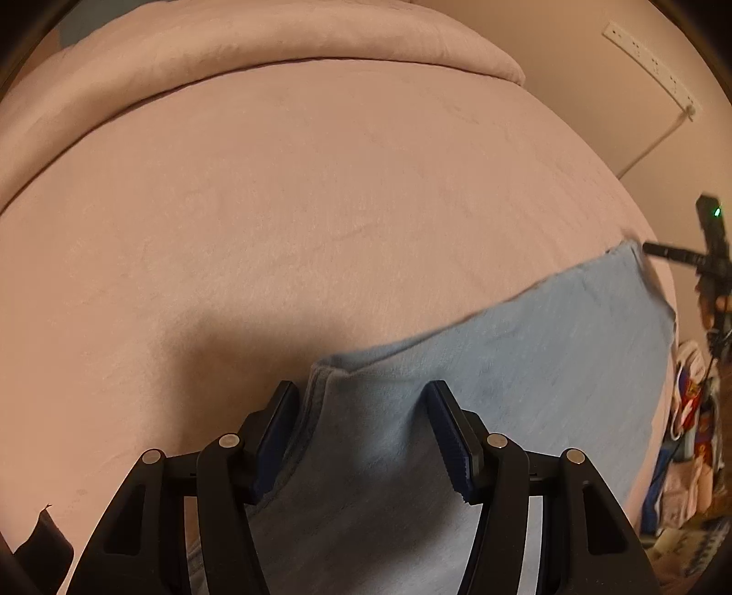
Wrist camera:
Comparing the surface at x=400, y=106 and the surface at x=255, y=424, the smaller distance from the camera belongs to the surface at x=255, y=424.
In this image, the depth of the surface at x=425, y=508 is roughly 10 centimetres.
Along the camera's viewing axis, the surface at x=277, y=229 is 14 centimetres out.
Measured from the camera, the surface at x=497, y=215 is 18 centimetres away.
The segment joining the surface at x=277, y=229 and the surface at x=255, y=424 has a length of 10 centimetres.
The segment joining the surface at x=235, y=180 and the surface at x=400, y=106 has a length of 18 centimetres.
